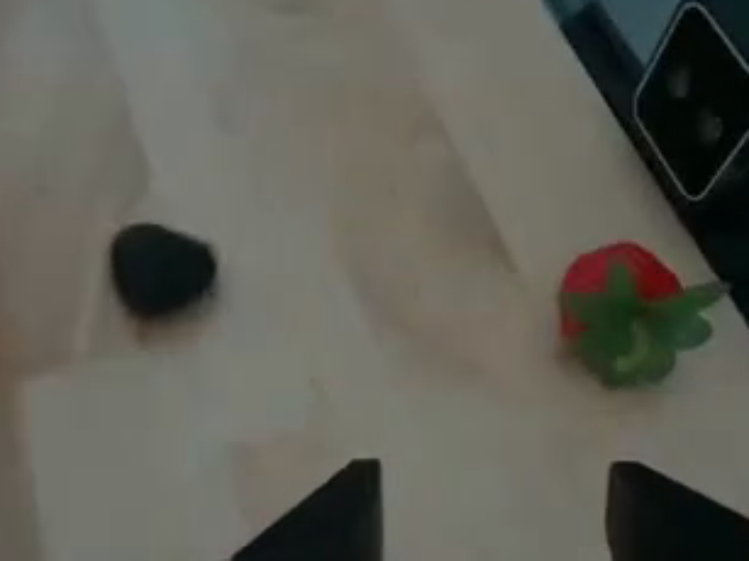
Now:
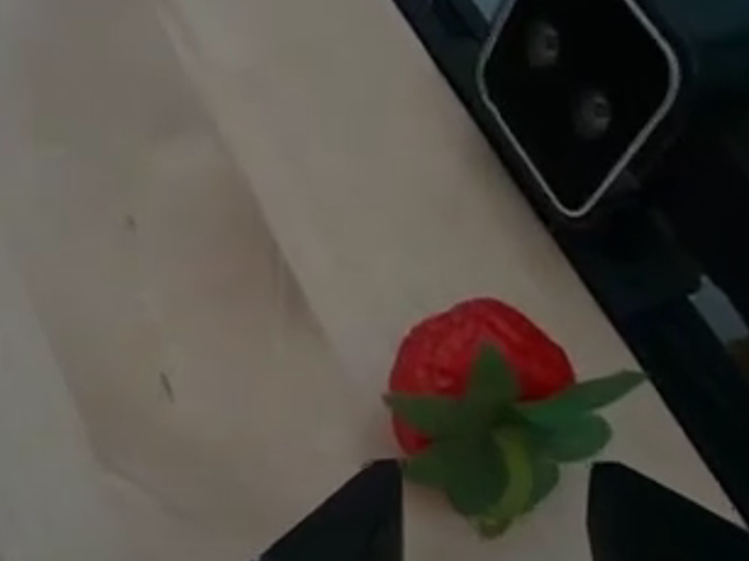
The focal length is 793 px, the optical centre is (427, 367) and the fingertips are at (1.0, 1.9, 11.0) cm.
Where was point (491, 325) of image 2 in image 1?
[629, 255]
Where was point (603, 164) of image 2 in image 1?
[716, 163]
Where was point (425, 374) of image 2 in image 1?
[583, 282]
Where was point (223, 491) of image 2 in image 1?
[446, 354]
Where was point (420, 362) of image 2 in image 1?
[580, 275]
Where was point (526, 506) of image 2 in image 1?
[648, 377]
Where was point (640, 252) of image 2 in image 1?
[745, 231]
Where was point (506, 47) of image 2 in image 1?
[653, 85]
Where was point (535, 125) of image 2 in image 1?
[669, 137]
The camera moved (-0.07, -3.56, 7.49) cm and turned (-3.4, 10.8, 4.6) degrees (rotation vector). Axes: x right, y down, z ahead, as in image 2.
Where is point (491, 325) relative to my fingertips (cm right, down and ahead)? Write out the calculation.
Match in image 1: (629, 255)
Lens distortion: small
Without the rotation = (629, 255) rotated by (3.4, -10.8, -4.6) degrees = (466, 201)
Disparity in y = 201 - 325 = -124 px
Pixels from centre = 201 - 367 = -166 px
Depth = (focal length * move down - pixels from centre * move ahead) / disparity = (793 * (-3.56) - (-166) * 7.49) / (-124) = (-2823.08 - (-1243.34)) / (-124) = -1579.74 / (-124) = 12.7 cm
Right of the camera = (x - centre x) * depth / focal length = (491 - 427) * 12.7 / 793 = 1.0 cm
Down from the camera = (y - centre y) * depth / focal length = (325 - 367) * 12.7 / 793 = -0.7 cm
From the fingertips = (right, down, depth) - fingertips = (1.0, -0.7, 12.7) - (1.0, 1.9, 11.0) = (0.0, -2.6, 1.7) cm
Would the fingertips close on that exact spot? no
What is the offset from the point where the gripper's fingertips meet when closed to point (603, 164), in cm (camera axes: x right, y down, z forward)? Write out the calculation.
Match in image 1: (716, 163)
Lens distortion: small
Without the rotation = (716, 163) rotated by (3.4, -10.8, -4.6) degrees = (541, 107)
Disparity in x = 541 - 603 = -62 px
Pixels from centre = 541 - 427 = 114 px
Depth = (focal length * move right - pixels from centre * move ahead) / disparity = (793 * (-0.07) - 114 * 7.49) / (-62) = (-55.51 - 853.86) / (-62) = -909.37 / (-62) = 14.7 cm
Right of the camera = (x - centre x) * depth / focal length = (603 - 427) * 14.7 / 793 = 3.3 cm
Down from the camera = (y - centre y) * depth / focal length = (164 - 367) * 14.7 / 793 = -3.8 cm
From the fingertips = (right, down, depth) - fingertips = (3.3, -3.8, 14.7) - (1.0, 1.9, 11.0) = (2.3, -5.7, 3.7) cm
Would the fingertips close on that exact spot? no
